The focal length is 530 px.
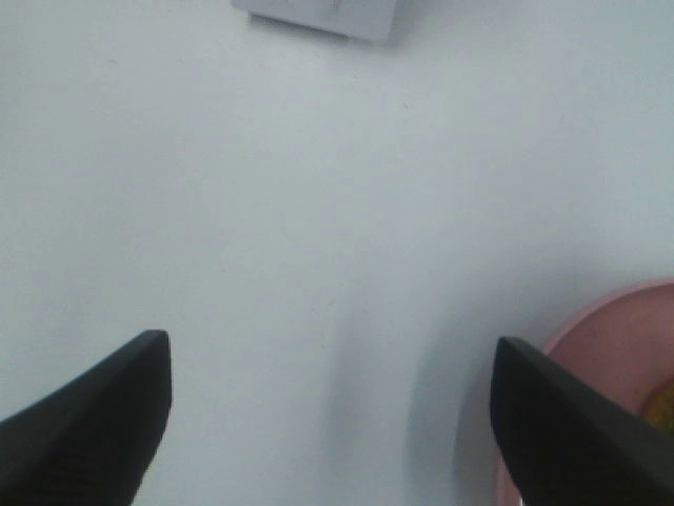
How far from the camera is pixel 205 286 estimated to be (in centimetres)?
26.0

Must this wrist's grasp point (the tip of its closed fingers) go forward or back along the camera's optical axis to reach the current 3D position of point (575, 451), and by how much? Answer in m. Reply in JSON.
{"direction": "back", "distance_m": 0.031}

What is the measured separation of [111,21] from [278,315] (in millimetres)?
189

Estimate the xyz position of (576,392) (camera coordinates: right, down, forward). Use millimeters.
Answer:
(43, 28, 95)

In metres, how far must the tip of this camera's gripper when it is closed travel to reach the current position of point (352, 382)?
0.137

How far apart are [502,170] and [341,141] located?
0.090m

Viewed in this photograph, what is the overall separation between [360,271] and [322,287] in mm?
21

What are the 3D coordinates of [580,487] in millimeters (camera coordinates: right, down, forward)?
(40, 41, 87)

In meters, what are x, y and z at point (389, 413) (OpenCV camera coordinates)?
(0.024, 0.084, 0.249)

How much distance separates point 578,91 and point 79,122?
27.7 cm

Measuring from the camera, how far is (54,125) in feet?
0.911

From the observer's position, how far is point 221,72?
29.3 centimetres

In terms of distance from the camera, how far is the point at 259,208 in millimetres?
273

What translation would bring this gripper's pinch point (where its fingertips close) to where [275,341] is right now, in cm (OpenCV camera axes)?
(-3.0, 2.0, 13.4)

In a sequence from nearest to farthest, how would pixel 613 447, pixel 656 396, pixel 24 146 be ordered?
pixel 613 447, pixel 656 396, pixel 24 146

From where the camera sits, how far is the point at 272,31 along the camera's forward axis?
30.3 centimetres

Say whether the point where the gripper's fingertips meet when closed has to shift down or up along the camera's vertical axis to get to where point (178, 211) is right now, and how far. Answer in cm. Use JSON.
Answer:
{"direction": "up", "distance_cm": 4.3}

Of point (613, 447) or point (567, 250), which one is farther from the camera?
point (567, 250)

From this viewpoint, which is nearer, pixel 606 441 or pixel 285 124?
pixel 606 441

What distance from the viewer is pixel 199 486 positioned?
0.235 meters

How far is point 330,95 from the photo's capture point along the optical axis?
29.5 cm

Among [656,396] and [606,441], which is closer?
[606,441]

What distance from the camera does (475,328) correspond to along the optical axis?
0.263 m

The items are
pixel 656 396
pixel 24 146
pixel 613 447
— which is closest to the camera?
pixel 613 447

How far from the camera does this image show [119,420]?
0.091 m

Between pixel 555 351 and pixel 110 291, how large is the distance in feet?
0.703

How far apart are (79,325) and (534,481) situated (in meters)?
0.219
